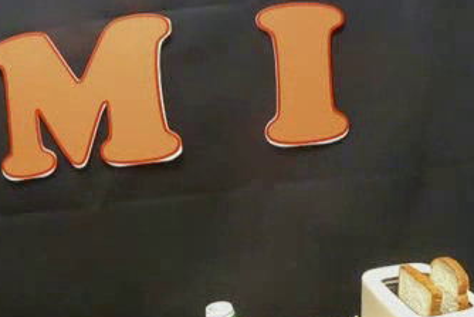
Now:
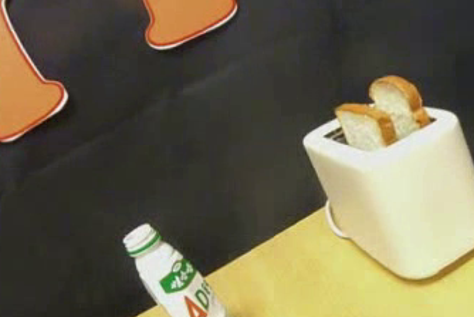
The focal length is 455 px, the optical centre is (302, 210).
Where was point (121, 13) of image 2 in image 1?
[254, 97]
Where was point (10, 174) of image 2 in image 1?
[101, 192]
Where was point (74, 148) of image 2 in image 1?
[166, 195]
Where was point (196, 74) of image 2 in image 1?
[292, 176]
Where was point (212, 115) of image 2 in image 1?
[291, 213]
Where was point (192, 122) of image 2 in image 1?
[273, 213]
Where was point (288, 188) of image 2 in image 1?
[324, 290]
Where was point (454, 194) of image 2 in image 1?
out of view
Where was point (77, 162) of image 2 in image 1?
[164, 209]
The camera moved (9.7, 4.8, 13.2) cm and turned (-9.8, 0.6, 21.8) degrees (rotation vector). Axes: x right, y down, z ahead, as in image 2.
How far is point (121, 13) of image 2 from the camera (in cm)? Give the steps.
Match in image 1: (254, 97)
Lens distortion: too large to triangulate
Depth by eye ≈ 63.3 cm
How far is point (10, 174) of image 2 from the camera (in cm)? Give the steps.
Match in image 1: (101, 192)
Lens distortion: too large to triangulate
Depth by eye ≈ 65.2 cm
